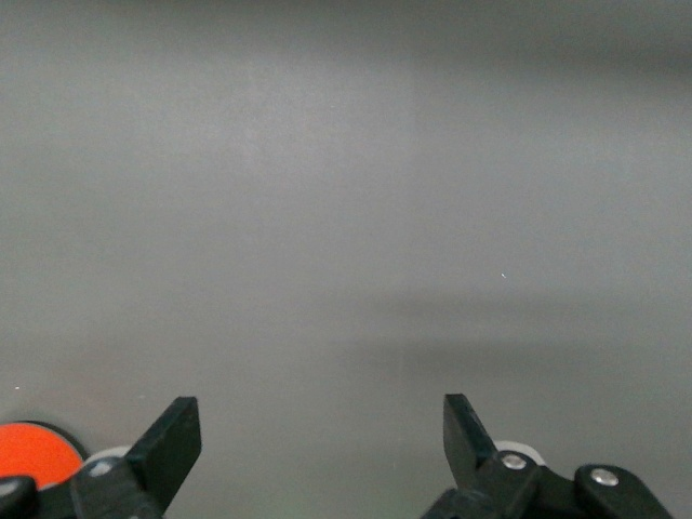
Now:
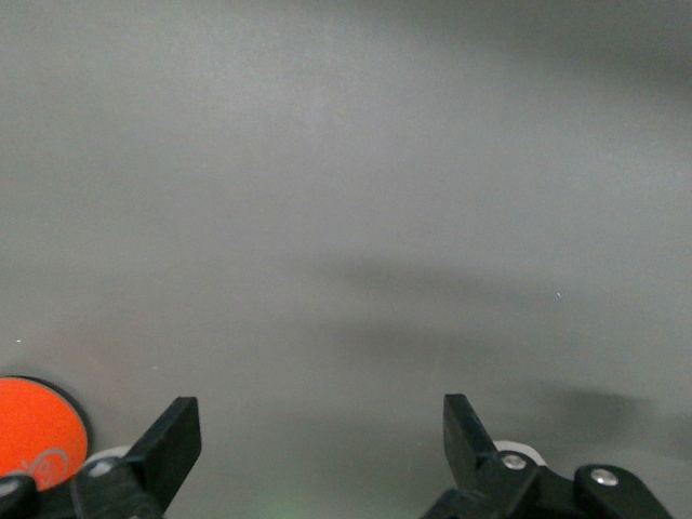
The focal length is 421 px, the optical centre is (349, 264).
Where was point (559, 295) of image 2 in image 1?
[502, 276]
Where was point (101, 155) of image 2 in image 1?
[70, 208]
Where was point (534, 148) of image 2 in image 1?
[451, 145]
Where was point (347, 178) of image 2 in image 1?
[287, 197]
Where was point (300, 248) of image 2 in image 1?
[255, 266]
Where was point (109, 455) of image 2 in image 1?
on the gripper
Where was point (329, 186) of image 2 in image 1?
[272, 206]
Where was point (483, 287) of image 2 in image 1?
[429, 278]
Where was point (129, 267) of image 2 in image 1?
[106, 305]
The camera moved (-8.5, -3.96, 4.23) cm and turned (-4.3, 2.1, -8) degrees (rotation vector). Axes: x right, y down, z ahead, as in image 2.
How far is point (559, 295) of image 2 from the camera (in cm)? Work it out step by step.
In image 1: (502, 276)
Lens distortion: small
Without the rotation = (502, 276) rotated by (4.3, -2.1, 8) degrees = (484, 264)
Parallax in x = 484 - 559 = -75 px
Pixels from centre = 484 - 349 = 135 px
Depth = (focal length · move right - pixels from centre · move ahead) / parallax = (421 · (-8.5) - 135 · 4.23) / (-75) = (-3578.5 - 571.05) / (-75) = -4149.55 / (-75) = 55.3 cm
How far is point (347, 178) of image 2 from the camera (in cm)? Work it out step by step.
In image 1: (287, 197)
Lens distortion: small
Without the rotation = (287, 197) rotated by (4.3, -2.1, 8) degrees = (282, 154)
Parallax in x = 282 - 347 = -65 px
Pixels from centre = 282 - 349 = -67 px
Depth = (focal length · move right - pixels from centre · move ahead) / parallax = (421 · (-8.5) - (-67) · 4.23) / (-65) = (-3578.5 - (-283.41)) / (-65) = -3295.09 / (-65) = 50.7 cm
